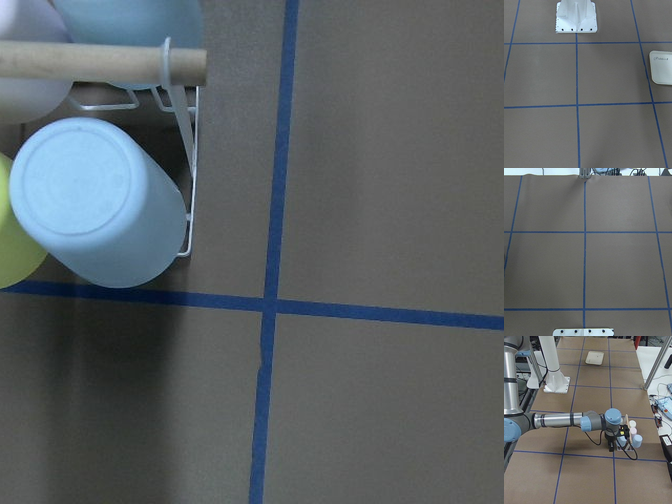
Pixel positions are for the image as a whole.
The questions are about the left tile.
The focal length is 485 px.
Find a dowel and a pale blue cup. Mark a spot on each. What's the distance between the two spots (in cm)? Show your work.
Dowel: at (35, 61), depth: about 18.5 cm
Pale blue cup: at (94, 201), depth: about 19.7 cm
Gap across the image: about 5.5 cm
Depth gap = 19.7 - 18.5 = 1.2 cm
Total distance = sqrt(gap across the image^2 + depth gap^2) = sqrt(5.5^2 + 1.2^2) = 5.6 cm
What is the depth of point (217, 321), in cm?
34.9
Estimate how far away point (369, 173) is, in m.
0.356
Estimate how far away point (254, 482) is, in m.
0.341
